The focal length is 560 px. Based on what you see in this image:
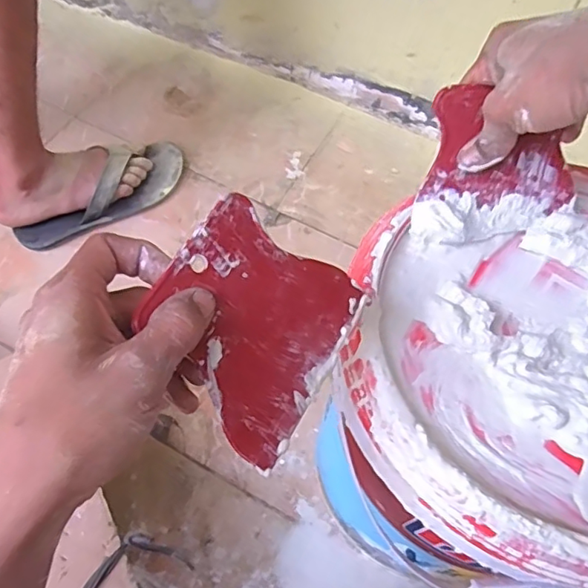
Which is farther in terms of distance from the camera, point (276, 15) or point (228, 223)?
point (276, 15)

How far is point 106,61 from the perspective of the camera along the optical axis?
1.053 meters

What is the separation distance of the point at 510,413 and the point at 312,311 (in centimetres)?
15.3

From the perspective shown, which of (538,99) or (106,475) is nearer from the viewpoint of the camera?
(106,475)

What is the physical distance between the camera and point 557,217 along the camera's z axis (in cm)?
44.7

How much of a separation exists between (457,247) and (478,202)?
0.128 feet

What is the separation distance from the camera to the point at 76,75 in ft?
3.361

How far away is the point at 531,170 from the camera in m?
0.436

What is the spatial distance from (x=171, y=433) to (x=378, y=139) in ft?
1.938

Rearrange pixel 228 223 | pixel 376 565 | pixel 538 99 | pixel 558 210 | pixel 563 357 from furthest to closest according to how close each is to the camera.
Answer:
pixel 376 565 > pixel 558 210 > pixel 563 357 > pixel 538 99 > pixel 228 223

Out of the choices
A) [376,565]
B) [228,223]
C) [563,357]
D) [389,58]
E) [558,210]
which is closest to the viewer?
[228,223]

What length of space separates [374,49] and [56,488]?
889 millimetres

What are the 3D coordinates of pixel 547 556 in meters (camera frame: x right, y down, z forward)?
(0.142, 0.148, 0.322)

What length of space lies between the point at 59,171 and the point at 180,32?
1.384ft

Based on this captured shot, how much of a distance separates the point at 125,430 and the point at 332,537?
506 millimetres

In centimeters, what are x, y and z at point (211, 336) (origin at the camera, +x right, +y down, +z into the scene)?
(-4.3, 2.2, 28.5)

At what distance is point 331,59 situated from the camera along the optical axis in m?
0.979

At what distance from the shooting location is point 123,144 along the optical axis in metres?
0.880

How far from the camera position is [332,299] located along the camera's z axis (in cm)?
33.4

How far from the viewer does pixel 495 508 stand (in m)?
0.323

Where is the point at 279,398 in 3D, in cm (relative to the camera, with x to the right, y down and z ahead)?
(-0.8, 5.8, 30.5)

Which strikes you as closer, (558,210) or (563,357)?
(563,357)

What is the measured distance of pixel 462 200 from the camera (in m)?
0.436
